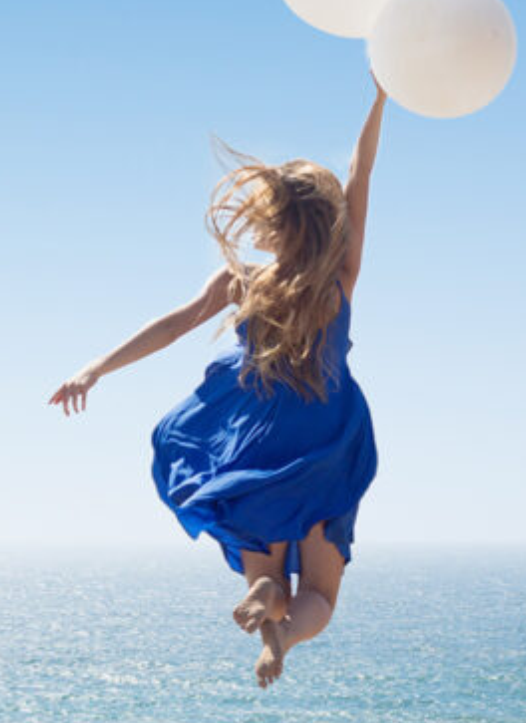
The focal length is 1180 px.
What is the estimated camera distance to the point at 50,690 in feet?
208

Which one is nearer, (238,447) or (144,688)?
(238,447)

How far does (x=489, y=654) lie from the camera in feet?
253

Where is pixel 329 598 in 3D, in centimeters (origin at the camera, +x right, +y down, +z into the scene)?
(29, 103, 512)

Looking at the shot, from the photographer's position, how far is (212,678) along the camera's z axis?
68.0m

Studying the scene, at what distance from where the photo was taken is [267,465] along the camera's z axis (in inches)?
199

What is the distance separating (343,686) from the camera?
63.2 meters

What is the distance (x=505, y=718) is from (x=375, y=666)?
73.7ft

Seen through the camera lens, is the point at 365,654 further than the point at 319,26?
Yes

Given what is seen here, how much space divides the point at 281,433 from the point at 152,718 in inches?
2003

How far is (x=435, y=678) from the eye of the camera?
6595 cm

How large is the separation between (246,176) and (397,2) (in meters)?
1.05

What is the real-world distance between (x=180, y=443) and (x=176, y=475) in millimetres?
156

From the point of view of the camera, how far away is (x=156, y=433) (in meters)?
5.63

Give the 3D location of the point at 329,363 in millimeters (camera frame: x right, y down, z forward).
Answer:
(295, 8, 5211)

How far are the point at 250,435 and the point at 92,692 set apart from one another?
60.6 m

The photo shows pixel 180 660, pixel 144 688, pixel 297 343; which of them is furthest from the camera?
pixel 180 660

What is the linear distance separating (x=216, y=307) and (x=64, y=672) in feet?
231

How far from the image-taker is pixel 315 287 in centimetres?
510

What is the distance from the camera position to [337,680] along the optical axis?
2579 inches

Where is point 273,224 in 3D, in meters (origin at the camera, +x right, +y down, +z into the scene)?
(0.05, -0.61, 5.20)

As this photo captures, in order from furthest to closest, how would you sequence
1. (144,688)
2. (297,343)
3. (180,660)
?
(180,660), (144,688), (297,343)
